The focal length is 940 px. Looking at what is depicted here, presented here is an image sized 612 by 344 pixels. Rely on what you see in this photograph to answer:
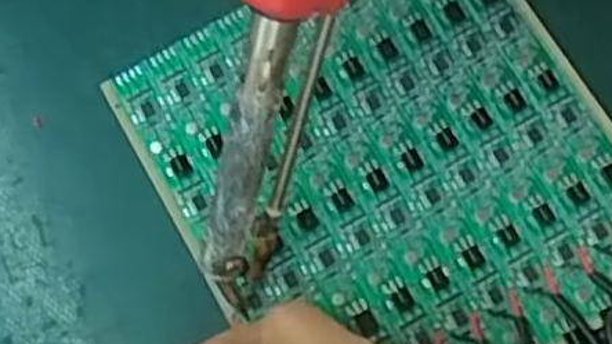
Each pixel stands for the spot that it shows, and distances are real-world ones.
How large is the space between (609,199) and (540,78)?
0.05 metres

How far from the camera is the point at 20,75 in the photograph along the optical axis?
329 millimetres

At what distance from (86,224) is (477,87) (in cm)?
14.0

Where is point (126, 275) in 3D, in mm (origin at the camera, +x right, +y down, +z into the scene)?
(-59, 34, 310)

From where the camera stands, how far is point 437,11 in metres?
0.33

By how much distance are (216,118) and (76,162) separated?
0.05 metres

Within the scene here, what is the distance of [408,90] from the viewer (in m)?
0.32

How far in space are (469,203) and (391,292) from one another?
0.04 metres

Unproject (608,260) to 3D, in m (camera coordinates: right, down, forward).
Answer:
(0.097, 0.028, 0.302)

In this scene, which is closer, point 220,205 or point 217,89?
point 220,205

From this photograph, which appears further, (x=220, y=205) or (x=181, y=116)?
(x=181, y=116)

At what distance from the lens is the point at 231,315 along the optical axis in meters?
0.30

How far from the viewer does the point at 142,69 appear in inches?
12.81

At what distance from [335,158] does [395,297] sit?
5.0 centimetres

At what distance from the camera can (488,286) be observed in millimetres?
302

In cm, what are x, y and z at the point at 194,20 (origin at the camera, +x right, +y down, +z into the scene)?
(-4.0, -5.4, 33.0)

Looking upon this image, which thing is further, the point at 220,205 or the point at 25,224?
the point at 25,224

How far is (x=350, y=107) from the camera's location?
31.8 centimetres

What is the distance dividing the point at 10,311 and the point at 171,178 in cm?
6.7

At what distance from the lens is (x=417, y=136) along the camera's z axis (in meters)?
0.31

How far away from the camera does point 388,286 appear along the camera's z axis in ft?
0.99
